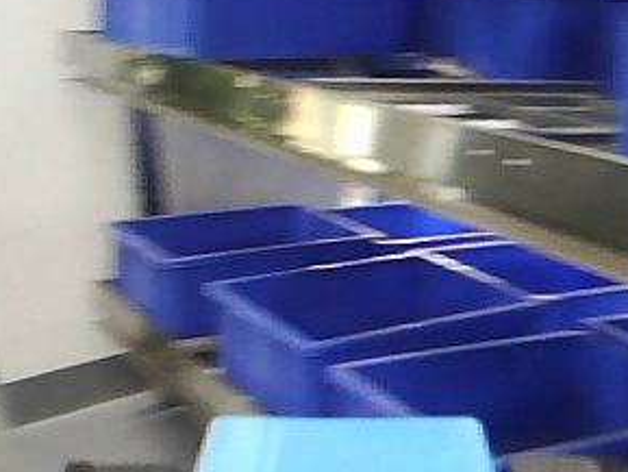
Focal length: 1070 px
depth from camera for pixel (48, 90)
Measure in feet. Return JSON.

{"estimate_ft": 7.7}

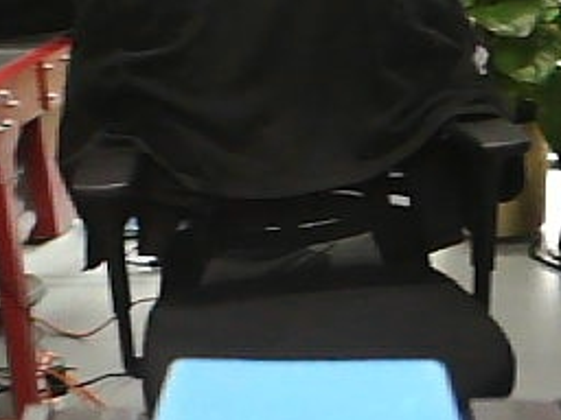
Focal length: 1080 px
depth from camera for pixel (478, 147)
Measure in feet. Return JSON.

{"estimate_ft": 5.1}

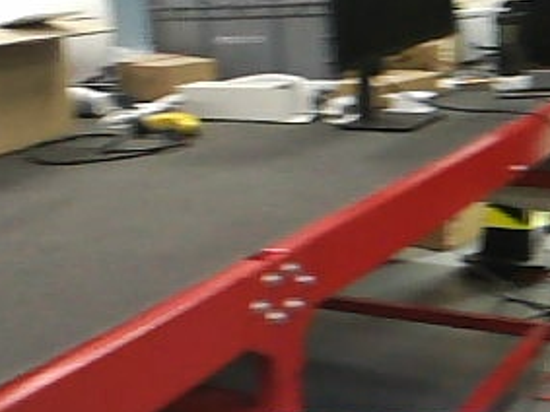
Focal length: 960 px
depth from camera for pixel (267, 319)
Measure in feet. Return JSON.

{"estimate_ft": 3.5}

